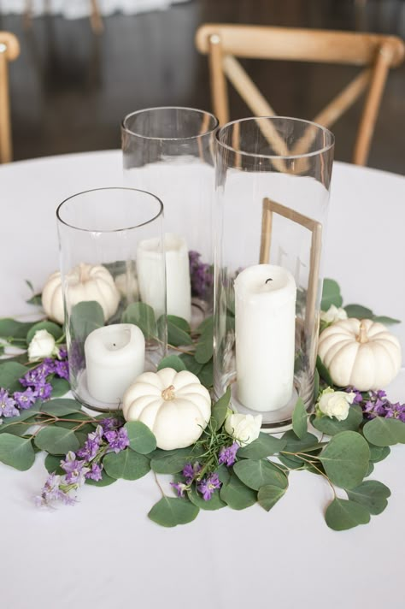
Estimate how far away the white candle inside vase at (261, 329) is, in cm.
88.5
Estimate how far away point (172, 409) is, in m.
0.850
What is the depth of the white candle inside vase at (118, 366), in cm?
94.1
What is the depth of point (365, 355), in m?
0.953
